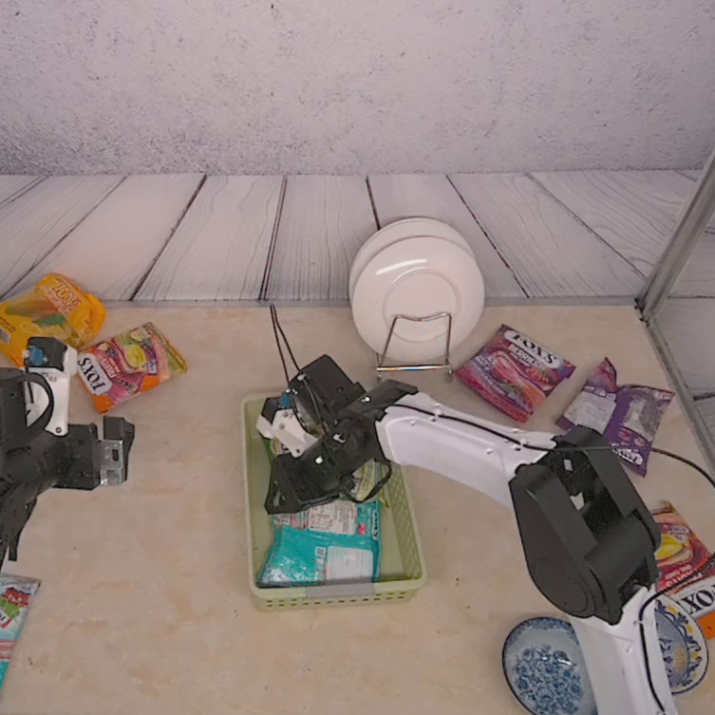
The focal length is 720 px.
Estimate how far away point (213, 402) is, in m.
1.10
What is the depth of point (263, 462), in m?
1.02
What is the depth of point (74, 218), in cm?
113.6
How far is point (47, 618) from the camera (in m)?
0.89
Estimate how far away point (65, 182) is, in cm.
109.0
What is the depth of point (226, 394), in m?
1.12
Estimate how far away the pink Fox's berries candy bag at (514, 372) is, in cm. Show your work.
Endpoints: (482, 345), (547, 398)
Physical size ≈ 12.6 cm
Size in the image = √((547 − 482)² + (398 − 345)²) = 84 px
Depth = focal length × physical size ÷ size in the image = 720 × 12.6 ÷ 84 = 108.0 cm
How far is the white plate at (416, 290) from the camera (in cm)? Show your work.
Endpoints: (349, 290), (484, 290)
Physical size ≈ 19.9 cm
Size in the image = 484 − 349 = 135 px
Depth = focal length × physical size ÷ size in the image = 720 × 19.9 ÷ 135 = 106.1 cm
